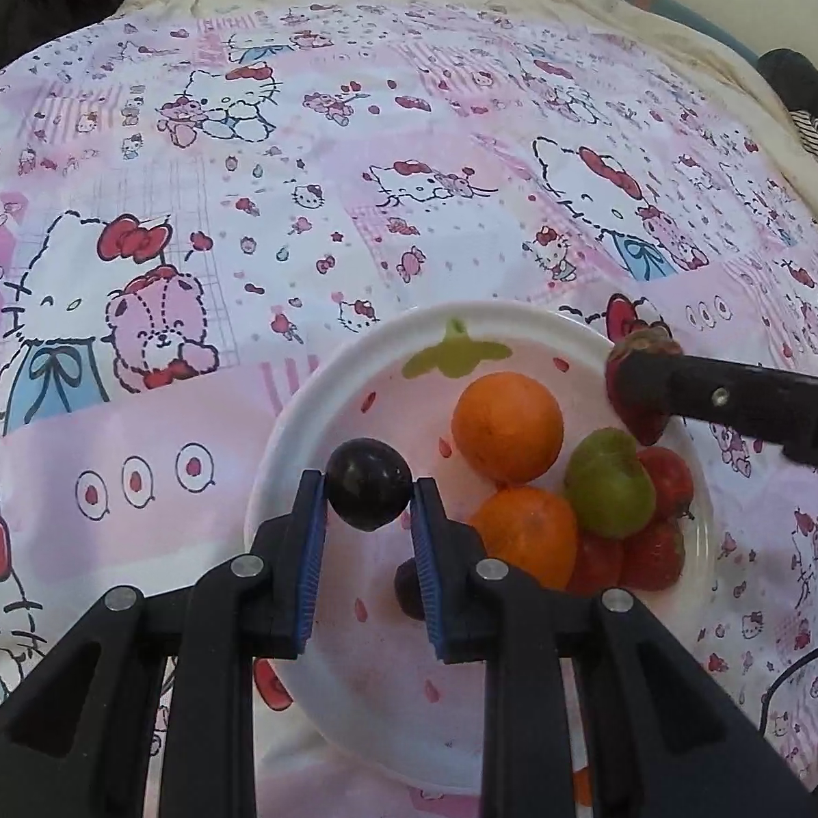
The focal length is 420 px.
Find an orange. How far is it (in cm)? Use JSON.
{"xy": [508, 422], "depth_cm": 13.9}
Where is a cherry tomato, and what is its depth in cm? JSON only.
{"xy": [600, 558], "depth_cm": 13.0}
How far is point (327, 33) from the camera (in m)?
0.341
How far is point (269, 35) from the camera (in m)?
0.330
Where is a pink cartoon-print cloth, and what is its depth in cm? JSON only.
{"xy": [102, 283], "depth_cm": 16.5}
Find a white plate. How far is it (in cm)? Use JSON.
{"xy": [368, 678], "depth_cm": 12.0}
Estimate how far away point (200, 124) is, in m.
0.234
